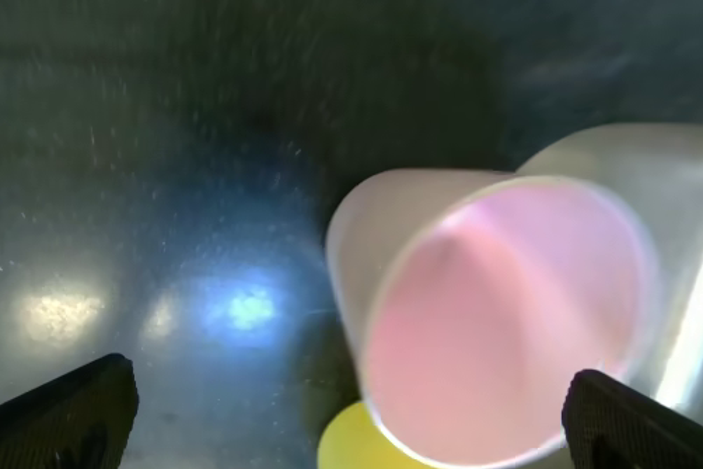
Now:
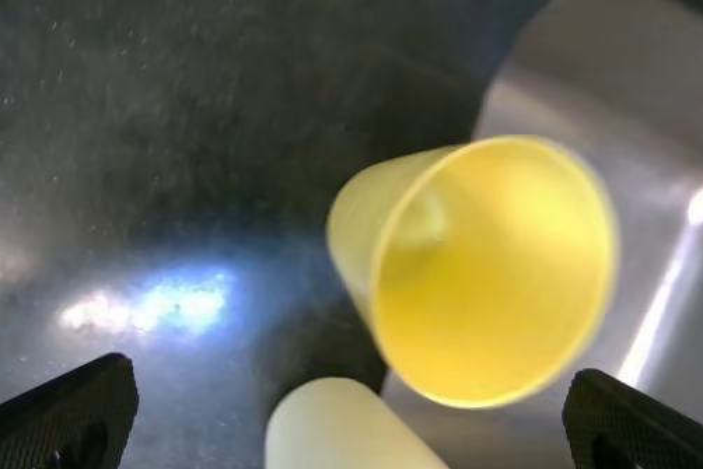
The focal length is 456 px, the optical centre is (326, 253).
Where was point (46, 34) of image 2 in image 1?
hidden
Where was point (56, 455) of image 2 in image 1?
on the gripper
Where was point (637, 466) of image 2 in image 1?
on the gripper
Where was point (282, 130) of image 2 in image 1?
[248, 407]
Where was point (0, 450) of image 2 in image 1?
on the gripper
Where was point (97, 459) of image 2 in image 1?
on the gripper
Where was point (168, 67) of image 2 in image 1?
hidden
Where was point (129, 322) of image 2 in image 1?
out of view
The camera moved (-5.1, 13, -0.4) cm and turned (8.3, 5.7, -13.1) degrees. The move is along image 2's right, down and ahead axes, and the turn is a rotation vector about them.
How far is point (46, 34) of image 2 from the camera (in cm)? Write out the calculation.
Match in image 1: hidden, so can't triangulate
Estimated depth ≈ 15.2 cm
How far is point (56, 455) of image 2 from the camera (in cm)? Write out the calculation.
Match in image 1: it moves with the camera, so can't triangulate
Estimated depth ≈ 7.3 cm
